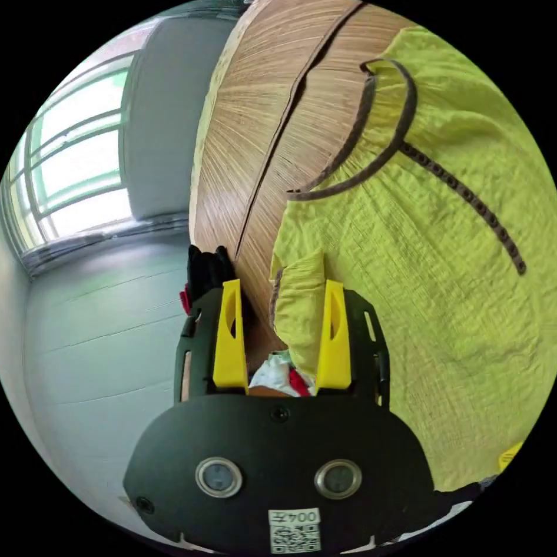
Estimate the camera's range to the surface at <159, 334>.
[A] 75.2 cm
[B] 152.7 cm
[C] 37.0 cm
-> B
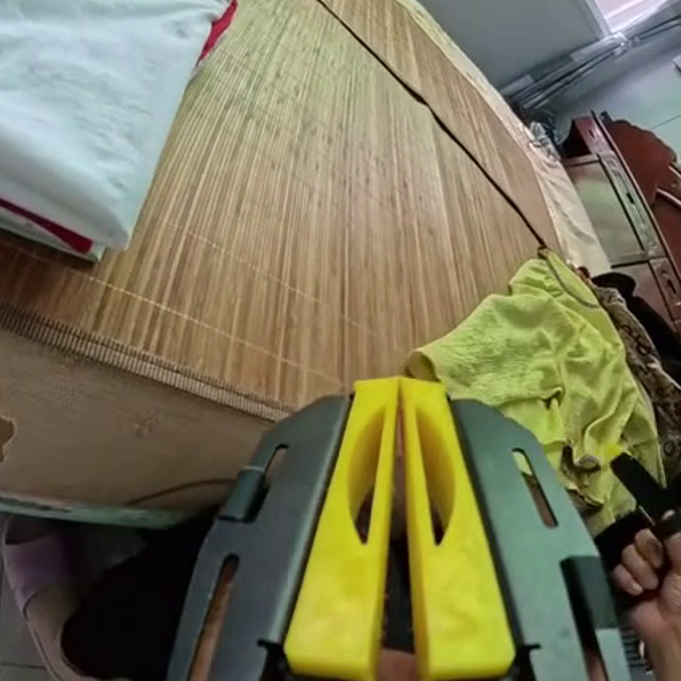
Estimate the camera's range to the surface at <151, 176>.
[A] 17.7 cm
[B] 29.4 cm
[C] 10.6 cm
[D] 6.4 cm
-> B
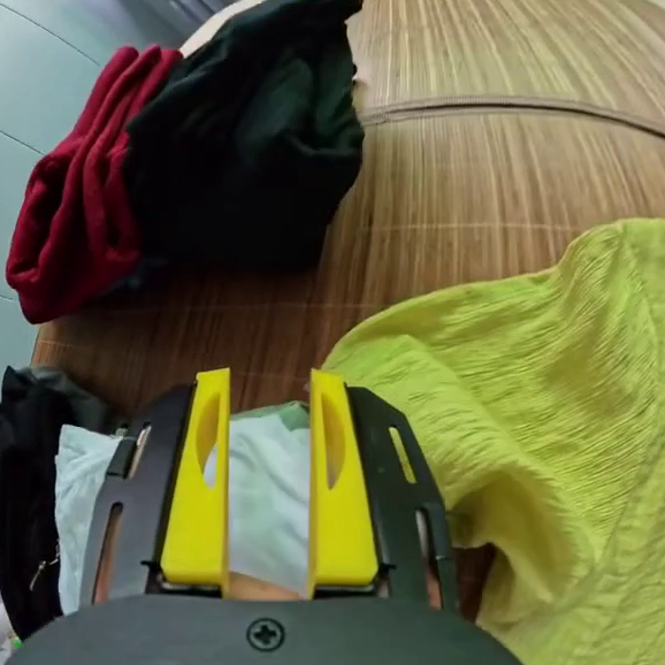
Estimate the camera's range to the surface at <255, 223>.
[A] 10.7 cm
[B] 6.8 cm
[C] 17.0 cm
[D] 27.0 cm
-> D
